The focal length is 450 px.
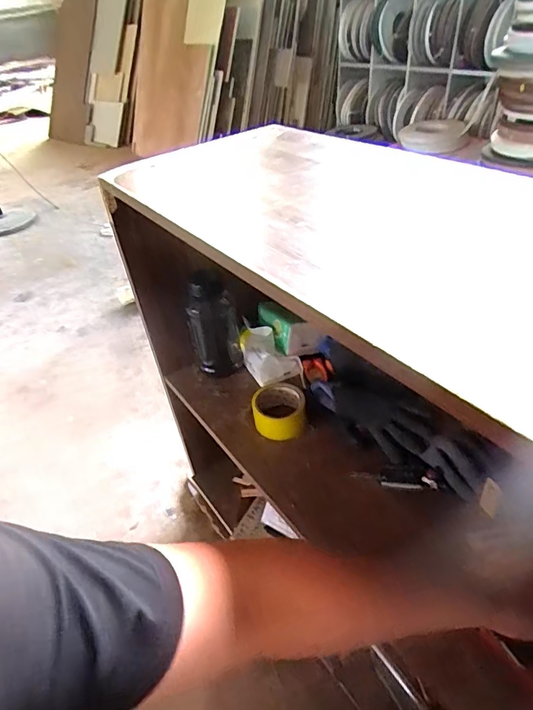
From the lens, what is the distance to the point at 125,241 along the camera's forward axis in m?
0.798

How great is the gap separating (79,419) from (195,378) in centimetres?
84.2

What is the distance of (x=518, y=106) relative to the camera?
6.408 ft

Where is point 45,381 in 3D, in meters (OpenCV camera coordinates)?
(-0.897, 0.108, 1.811)

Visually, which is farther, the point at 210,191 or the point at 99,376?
the point at 99,376

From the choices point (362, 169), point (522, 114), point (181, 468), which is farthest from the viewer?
point (522, 114)

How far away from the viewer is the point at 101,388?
167.9 centimetres

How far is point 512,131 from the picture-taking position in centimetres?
197.6

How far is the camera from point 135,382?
5.420ft

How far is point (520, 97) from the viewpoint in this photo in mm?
1953

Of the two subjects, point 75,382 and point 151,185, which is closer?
point 151,185

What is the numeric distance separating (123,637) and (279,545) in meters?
0.165

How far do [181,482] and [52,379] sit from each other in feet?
2.806

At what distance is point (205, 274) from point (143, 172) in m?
0.190

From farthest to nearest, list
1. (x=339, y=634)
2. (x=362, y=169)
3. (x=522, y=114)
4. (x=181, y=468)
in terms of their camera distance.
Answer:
(x=522, y=114) > (x=181, y=468) > (x=362, y=169) > (x=339, y=634)

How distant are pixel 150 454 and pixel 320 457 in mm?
942

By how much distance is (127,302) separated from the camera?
7.088 feet

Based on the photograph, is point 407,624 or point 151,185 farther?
point 151,185

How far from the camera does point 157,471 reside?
1307 mm

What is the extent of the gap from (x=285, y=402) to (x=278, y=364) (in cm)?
8.7

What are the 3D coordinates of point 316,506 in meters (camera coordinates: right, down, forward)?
(0.081, 0.248, 0.730)

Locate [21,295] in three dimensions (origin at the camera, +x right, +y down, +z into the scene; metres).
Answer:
(-1.373, -0.334, 2.497)

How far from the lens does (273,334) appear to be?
3.029 feet
